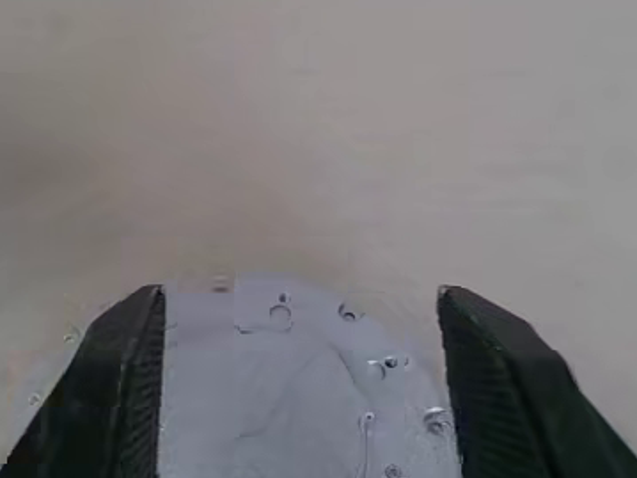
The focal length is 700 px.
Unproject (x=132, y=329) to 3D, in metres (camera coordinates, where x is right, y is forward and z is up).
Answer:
(-0.023, 0.084, -0.011)

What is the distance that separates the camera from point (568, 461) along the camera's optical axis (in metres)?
0.07

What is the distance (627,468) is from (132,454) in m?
0.05

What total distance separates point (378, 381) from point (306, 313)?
0.03 m

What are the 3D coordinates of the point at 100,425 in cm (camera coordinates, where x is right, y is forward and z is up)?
(-2.2, 6.9, -1.9)

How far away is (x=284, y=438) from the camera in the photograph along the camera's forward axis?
0.18 m

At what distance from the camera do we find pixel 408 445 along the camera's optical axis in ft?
0.58

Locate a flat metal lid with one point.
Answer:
(279,466)

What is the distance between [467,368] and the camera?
0.09 meters

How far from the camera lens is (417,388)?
18.5cm

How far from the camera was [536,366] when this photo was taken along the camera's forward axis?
0.268 ft

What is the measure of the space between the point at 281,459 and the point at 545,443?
111 millimetres

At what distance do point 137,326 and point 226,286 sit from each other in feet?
0.40

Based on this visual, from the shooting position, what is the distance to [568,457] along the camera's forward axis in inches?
2.82

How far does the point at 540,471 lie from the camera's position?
0.235 ft

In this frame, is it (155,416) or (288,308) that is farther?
(288,308)
